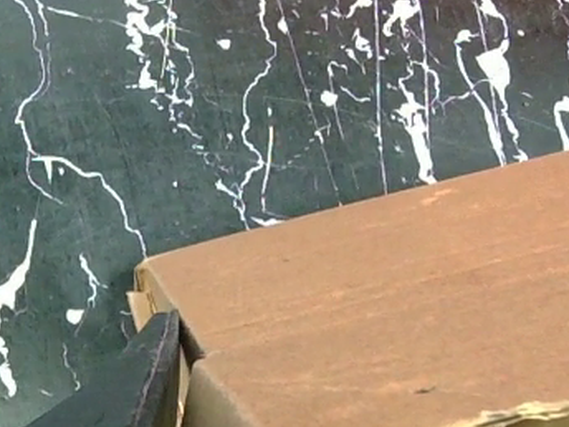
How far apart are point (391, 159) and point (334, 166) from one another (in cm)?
2.5

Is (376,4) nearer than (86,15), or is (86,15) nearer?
(86,15)

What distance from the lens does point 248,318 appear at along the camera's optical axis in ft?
0.454

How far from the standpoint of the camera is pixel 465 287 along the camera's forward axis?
14.5cm

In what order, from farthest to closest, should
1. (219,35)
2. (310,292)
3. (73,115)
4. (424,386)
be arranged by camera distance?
(219,35) > (73,115) > (310,292) > (424,386)

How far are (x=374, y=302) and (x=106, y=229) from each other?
13.2 cm

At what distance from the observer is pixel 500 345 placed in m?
0.117

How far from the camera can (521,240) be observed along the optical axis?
170 millimetres

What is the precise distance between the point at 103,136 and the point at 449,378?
0.180 metres

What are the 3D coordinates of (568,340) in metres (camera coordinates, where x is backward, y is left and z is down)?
(-0.118, -0.049, 0.022)

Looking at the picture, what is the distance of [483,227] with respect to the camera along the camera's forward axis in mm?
185

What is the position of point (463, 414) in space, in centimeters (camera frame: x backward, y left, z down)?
(-9.7, -2.6, 3.0)

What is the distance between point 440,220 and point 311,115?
3.68 inches

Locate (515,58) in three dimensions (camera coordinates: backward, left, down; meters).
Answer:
(-0.305, -0.102, -0.069)

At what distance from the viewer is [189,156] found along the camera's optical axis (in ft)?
0.836

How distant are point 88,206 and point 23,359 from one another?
62mm

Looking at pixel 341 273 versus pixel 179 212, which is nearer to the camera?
pixel 341 273

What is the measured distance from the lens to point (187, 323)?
0.462ft

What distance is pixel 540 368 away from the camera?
0.109 m

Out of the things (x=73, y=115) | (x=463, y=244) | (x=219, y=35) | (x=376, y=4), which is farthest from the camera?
(x=376, y=4)

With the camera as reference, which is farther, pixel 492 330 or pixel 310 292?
pixel 310 292

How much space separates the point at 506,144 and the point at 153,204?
0.513ft

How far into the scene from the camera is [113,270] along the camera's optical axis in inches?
9.35
